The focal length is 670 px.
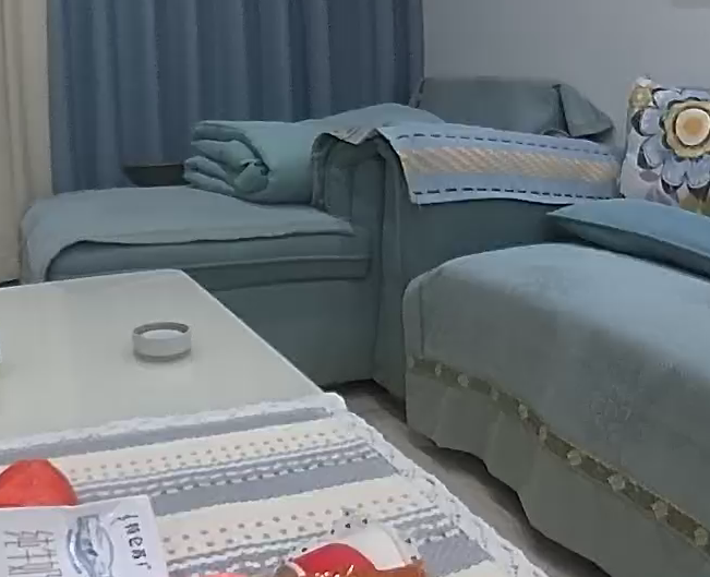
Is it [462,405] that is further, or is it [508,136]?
[508,136]

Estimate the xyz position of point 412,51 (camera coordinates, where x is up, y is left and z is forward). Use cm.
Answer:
(98.8, -27.8, 269.7)

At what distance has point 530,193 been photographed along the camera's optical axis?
4.759ft

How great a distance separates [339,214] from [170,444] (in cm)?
112.2

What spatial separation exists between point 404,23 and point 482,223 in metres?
1.575

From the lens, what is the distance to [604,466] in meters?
0.942

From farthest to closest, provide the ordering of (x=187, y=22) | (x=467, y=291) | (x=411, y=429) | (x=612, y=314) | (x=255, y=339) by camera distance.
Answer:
(x=187, y=22)
(x=411, y=429)
(x=467, y=291)
(x=612, y=314)
(x=255, y=339)

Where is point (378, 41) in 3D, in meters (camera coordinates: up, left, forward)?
(0.999, -0.137, 2.613)

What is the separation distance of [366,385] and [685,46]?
1338 millimetres

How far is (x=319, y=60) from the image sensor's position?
8.153ft

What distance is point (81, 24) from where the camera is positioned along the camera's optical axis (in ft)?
6.832

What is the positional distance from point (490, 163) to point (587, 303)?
48.8 cm

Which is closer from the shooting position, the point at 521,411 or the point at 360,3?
the point at 521,411

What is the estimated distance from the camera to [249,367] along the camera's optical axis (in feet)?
2.430

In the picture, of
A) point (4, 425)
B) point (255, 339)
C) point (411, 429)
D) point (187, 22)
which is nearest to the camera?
point (4, 425)

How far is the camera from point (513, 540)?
42.67 inches

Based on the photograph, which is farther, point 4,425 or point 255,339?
point 255,339

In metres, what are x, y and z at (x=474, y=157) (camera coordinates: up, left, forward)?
(0.280, -0.260, 1.400)

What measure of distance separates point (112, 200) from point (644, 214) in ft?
4.412

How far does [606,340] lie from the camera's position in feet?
3.119

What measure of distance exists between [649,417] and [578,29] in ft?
5.093

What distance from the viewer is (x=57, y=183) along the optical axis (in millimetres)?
2145

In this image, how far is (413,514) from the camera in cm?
45.7
